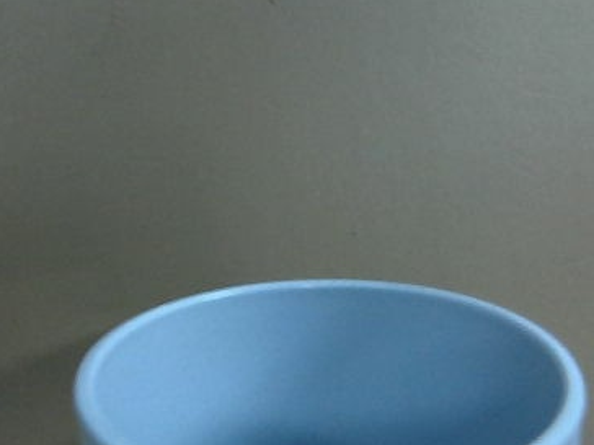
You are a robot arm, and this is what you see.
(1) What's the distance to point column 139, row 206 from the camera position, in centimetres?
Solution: 16.7 centimetres.
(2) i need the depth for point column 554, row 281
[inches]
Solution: 7.8 inches.
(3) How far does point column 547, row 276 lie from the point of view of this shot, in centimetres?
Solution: 19.8 centimetres.
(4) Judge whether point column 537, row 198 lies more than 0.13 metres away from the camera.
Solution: Yep.
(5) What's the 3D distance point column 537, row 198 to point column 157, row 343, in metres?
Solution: 0.104 metres.
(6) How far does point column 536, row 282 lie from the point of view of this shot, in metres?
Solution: 0.197 metres.
